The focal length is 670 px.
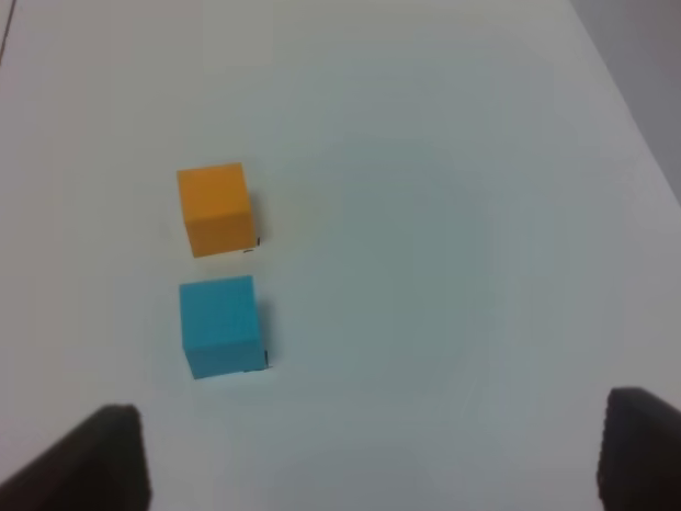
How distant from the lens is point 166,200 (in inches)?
17.94

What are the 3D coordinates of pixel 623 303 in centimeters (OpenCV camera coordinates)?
(17.9, 3.0, 42.4)

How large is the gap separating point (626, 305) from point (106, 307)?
1.056 feet

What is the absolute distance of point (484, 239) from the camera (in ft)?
1.474

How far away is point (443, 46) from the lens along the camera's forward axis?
1.842ft

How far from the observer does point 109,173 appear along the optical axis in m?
0.466

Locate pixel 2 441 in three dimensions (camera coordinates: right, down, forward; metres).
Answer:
(-0.179, 0.099, 0.358)

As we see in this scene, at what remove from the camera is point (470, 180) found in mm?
479

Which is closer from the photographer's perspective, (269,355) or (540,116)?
(269,355)

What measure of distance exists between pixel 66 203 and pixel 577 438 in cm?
35.1

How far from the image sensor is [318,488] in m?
0.351

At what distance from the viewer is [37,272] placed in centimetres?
41.8

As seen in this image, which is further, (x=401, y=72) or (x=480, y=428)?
(x=401, y=72)

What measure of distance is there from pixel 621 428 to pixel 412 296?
12.26 inches

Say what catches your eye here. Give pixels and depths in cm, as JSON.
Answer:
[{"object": "orange cube", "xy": [217, 209], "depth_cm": 40.3}]

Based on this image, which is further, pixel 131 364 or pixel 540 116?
pixel 540 116

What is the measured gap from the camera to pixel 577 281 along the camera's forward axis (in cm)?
43.3

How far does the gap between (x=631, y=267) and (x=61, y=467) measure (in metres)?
0.417
